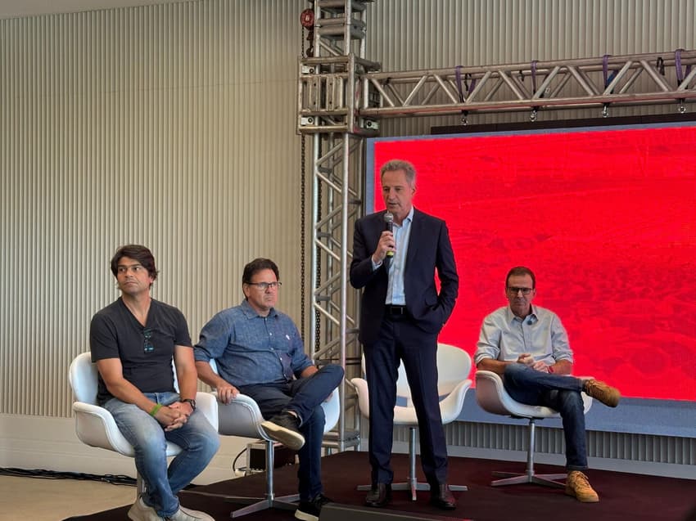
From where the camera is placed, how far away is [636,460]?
6.24 m

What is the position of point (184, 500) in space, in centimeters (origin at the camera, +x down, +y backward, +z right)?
(118, -500, -81)

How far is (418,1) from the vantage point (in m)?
6.89

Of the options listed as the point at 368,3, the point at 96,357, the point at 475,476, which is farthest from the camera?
the point at 368,3

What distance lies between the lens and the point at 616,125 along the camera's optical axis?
6090 mm

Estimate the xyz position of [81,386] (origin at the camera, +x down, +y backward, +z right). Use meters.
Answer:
(0.55, -4.40, -1.16)

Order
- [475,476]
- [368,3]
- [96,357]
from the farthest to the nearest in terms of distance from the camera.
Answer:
[368,3], [475,476], [96,357]

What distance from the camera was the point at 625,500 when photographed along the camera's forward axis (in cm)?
513

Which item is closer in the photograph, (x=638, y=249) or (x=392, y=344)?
(x=392, y=344)

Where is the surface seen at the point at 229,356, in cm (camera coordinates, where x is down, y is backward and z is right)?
(46, -485, -57)

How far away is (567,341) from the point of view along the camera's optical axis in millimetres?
5555

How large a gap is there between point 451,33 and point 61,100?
10.2 ft

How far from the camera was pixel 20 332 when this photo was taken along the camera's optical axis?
26.0 feet

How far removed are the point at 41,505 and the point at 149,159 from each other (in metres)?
2.64

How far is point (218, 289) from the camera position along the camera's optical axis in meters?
7.39

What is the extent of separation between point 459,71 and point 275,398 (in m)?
2.67

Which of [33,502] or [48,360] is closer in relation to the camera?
[33,502]

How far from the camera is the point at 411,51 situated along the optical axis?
22.6 ft

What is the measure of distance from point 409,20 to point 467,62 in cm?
52

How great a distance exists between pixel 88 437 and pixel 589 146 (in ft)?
11.4

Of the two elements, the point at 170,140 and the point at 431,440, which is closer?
the point at 431,440

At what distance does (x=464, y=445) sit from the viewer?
666 cm

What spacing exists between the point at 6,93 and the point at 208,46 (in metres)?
1.78
